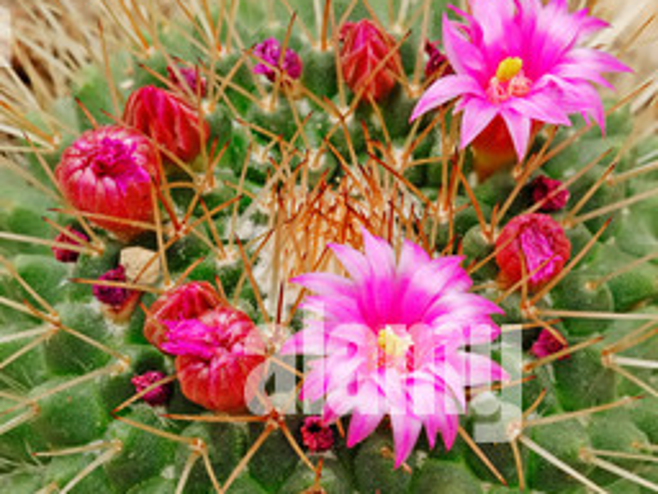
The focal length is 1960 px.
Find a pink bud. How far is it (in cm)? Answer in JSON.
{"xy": [111, 178], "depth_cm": 19.7}
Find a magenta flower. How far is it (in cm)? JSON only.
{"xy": [394, 343], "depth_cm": 18.1}
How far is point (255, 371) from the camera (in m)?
0.186
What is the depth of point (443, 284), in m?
0.184
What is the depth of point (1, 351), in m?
0.204
